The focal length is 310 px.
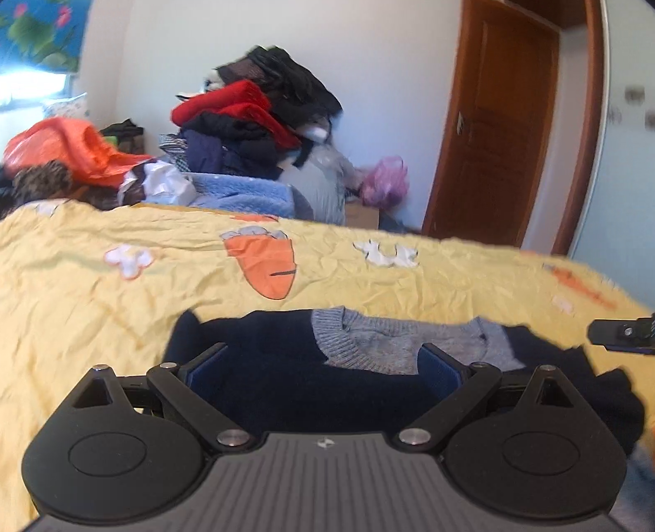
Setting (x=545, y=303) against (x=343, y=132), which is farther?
(x=343, y=132)

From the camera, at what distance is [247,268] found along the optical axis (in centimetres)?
33.2

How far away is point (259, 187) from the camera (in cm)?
69.4

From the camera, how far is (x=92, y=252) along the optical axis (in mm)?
287

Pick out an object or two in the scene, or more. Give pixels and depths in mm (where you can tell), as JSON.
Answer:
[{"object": "brown wooden door", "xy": [498, 134], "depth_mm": 1898}, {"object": "orange carrot", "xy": [266, 266], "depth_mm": 341}, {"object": "crumpled yellow bedsheet", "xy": [101, 311], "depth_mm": 221}, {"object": "pink bag", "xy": [386, 183], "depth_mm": 1843}, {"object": "orange plastic bag", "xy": [67, 149]}, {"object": "light blue blanket", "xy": [245, 195], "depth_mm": 619}]

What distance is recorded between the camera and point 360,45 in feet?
5.728

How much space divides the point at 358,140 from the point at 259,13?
1.259 meters

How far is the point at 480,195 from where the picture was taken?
2103 millimetres

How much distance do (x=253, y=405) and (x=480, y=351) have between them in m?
0.212

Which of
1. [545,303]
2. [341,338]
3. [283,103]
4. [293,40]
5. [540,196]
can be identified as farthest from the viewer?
[540,196]

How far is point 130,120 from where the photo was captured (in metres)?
1.993

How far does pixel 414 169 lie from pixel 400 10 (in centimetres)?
122.8

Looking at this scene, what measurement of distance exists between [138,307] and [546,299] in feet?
1.719

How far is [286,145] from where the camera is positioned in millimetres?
1571

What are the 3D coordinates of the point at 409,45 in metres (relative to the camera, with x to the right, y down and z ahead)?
(0.581, -1.552, 1.712)

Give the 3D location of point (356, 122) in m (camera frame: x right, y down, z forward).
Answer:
(0.204, -1.001, 1.986)

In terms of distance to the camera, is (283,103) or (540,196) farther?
(540,196)

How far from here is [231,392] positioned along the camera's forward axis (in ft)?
0.605
